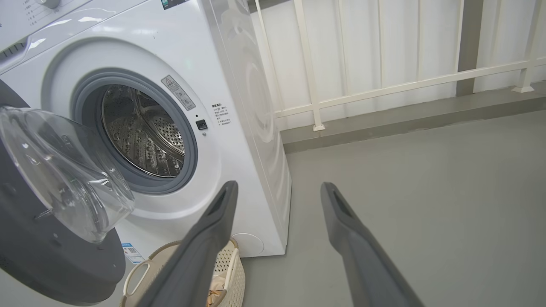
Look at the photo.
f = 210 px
the surface at (x=233, y=287) depth: 47.9 cm.
the surface at (x=453, y=105) vs the surface at (x=91, y=116) farther: The surface at (x=453, y=105).
farther target (the surface at (x=374, y=103), the surface at (x=403, y=143)): The surface at (x=374, y=103).
distant one of the surface at (x=132, y=135), the surface at (x=445, y=283): The surface at (x=132, y=135).
est. distance the surface at (x=445, y=283) to the surface at (x=403, y=143): 70.3 cm.
